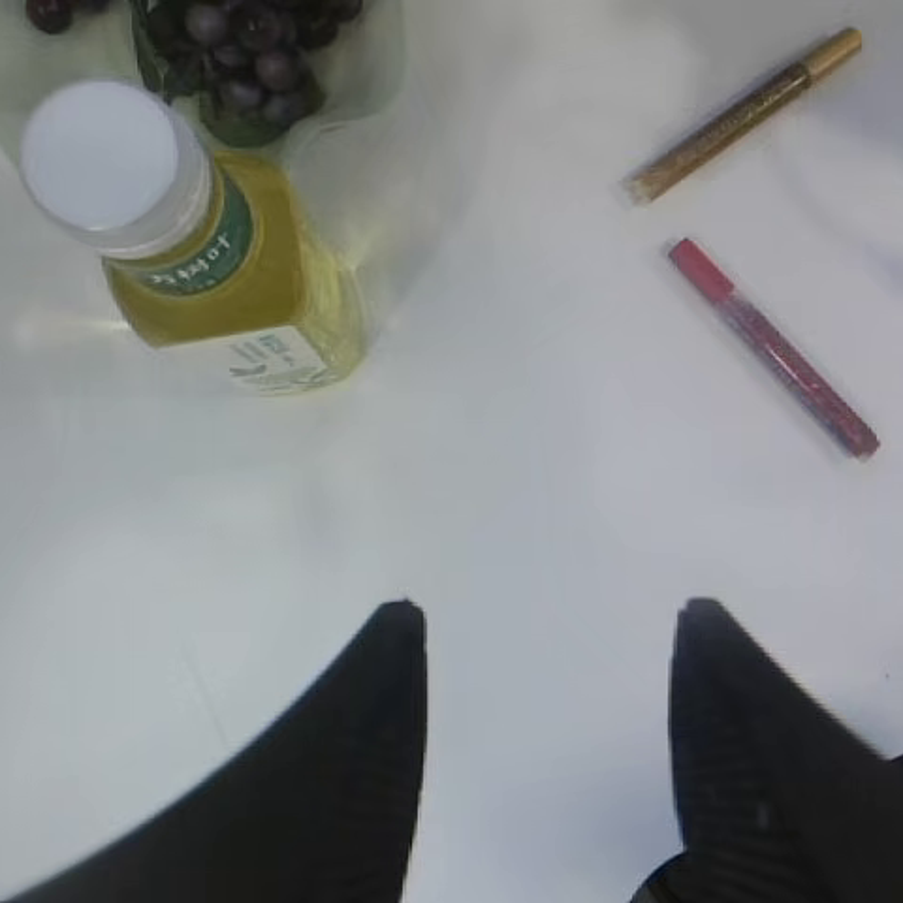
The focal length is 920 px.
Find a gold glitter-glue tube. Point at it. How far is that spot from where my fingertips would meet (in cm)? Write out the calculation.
Where the fingertips would meet: at (549, 664), depth ≈ 12.0 cm
Gold glitter-glue tube: at (800, 76), depth ≈ 43.2 cm
Ahead = object depth − fingertip depth = 43.2 − 12.0 = 31.2 cm
Right of the fingertips ≈ 12.2 cm
Down from the fingertips ≈ -19.2 cm
Straight-line distance = √(ahead² + right² + down²) = √(31.2² + 12.2² + (-19.2)²) = 38.6 cm
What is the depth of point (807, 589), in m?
0.420
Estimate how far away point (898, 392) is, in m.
0.430
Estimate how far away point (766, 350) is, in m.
0.423
